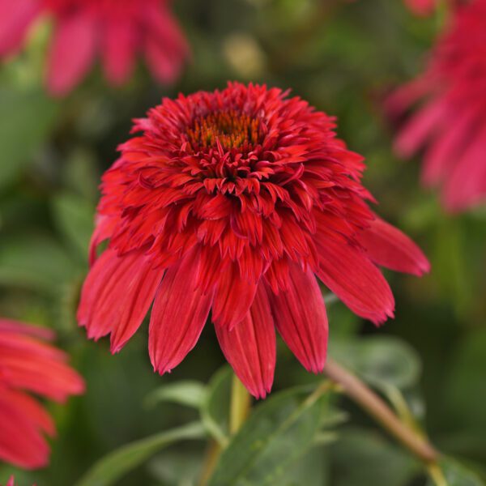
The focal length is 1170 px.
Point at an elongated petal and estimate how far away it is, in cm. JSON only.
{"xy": [177, 315], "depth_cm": 23.4}
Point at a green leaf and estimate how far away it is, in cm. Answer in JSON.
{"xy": [271, 439], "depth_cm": 27.8}
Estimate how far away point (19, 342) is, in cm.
31.6
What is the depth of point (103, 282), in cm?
24.6
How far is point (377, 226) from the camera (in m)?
0.26
